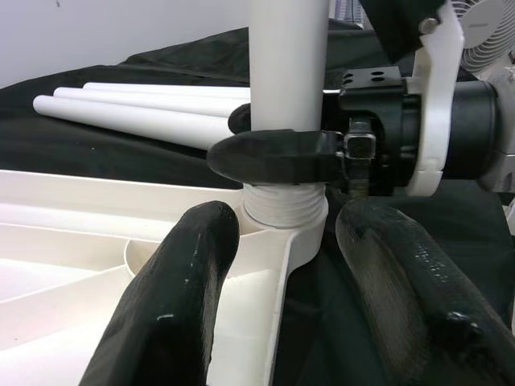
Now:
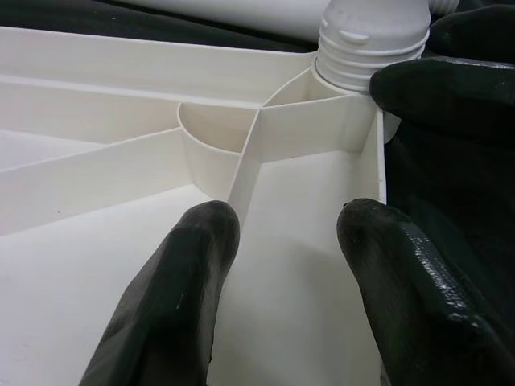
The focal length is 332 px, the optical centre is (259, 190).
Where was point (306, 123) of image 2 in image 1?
hidden
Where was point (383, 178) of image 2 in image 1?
[276, 295]
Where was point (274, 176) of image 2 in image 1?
hidden
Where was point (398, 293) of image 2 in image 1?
on the gripper
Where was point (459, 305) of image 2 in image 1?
on the gripper
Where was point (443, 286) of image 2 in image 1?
on the gripper
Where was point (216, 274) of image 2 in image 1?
on the gripper
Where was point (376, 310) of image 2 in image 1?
on the gripper
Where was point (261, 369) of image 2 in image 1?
out of view
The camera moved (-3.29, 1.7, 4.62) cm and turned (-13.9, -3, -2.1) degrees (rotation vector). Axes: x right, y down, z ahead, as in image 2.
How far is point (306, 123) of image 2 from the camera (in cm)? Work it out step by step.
Same point in image 1: hidden, so can't triangulate
Depth ≈ 17.0 cm
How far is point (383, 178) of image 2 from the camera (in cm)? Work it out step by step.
Same point in image 1: (276, 295)
Lens distortion: small
With the camera's turn undone = (276, 295) rotated by (13.9, 3, 2.1) degrees = (290, 212)
Disparity in x = 290 - 383 = -93 px
Pixels from centre = 290 - 259 = 31 px
Depth = (focal length * move right - pixels from centre * move ahead) / disparity = (332 * (-3.29) - 31 * 4.62) / (-93) = (-1092.28 - 143.22) / (-93) = -1235.5 / (-93) = 13.3 cm
